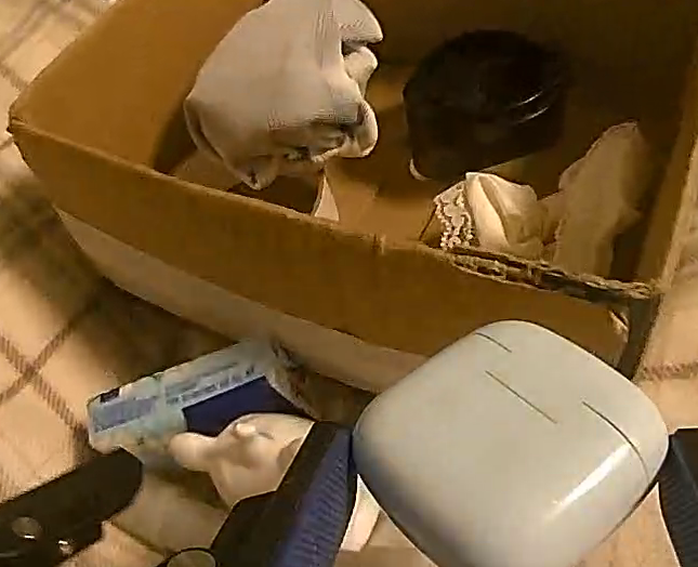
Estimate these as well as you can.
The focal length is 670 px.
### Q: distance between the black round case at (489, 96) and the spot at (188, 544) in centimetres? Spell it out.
twenty-one centimetres

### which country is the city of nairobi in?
nairobi is in kenya.

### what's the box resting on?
it's resting on a pale fabric surface with a pattern of darker crossing lines.

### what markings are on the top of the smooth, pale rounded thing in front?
a few thin dark lines

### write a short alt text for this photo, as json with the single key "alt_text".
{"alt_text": "an open cardboard box holding pale fabric items and a dark round object, with a glossy pale rounded object held in front of it"}

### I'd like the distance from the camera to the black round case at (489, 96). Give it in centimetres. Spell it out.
twenty-seven centimetres

